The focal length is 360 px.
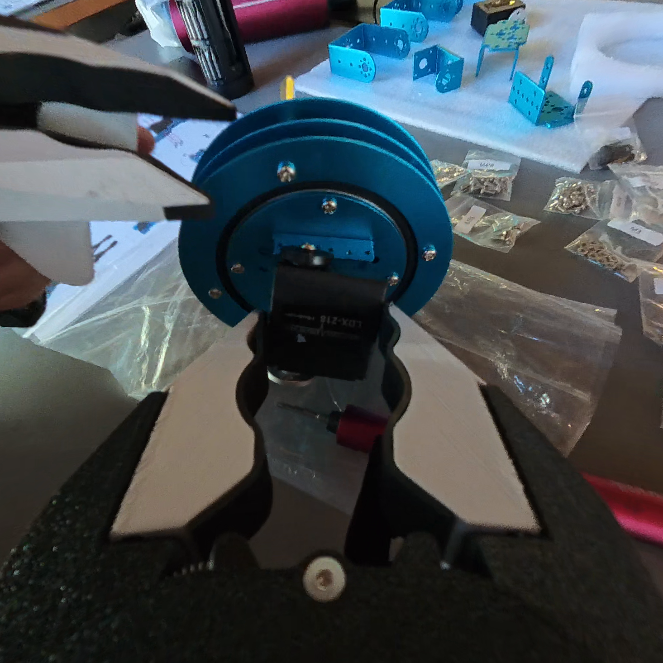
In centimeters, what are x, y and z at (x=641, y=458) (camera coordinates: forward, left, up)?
(15.8, -13.5, -5.6)

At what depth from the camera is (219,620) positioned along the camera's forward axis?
0.150 ft

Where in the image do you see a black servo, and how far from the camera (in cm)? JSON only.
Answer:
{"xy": [322, 325], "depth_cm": 13.5}

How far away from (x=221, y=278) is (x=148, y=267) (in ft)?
0.527

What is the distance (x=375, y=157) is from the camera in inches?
4.82

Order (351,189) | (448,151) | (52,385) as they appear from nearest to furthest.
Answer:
(351,189) → (52,385) → (448,151)

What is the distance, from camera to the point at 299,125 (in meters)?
0.124

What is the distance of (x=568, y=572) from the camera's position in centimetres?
5.5

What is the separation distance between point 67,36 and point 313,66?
370 mm

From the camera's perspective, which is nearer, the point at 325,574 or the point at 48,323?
the point at 325,574

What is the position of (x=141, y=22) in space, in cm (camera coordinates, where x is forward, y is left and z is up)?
(93.6, 47.3, 76.5)

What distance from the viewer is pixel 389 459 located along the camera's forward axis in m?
0.072

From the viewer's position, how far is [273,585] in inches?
1.94

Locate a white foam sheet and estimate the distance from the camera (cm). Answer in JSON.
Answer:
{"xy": [482, 118], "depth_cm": 31.9}

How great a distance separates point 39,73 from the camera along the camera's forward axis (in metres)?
0.135

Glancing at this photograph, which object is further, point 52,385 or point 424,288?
point 52,385

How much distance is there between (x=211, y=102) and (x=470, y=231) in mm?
178

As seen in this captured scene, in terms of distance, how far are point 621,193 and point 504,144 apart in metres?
0.093

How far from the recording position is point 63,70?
0.135 metres

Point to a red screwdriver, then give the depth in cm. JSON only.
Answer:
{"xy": [360, 424], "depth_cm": 17.4}
